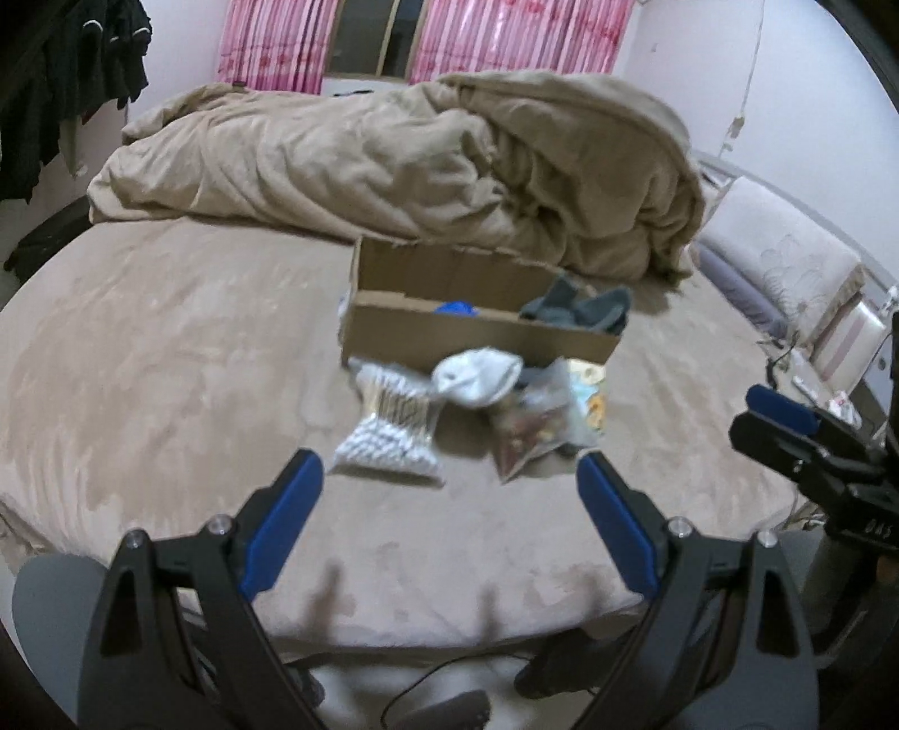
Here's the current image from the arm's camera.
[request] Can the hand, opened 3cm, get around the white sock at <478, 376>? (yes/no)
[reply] no
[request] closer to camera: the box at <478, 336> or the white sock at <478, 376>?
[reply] The white sock is nearer the lens.
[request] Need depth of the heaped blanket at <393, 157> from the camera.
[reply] It's 398mm away.
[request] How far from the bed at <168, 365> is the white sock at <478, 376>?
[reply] That's roughly 260mm.
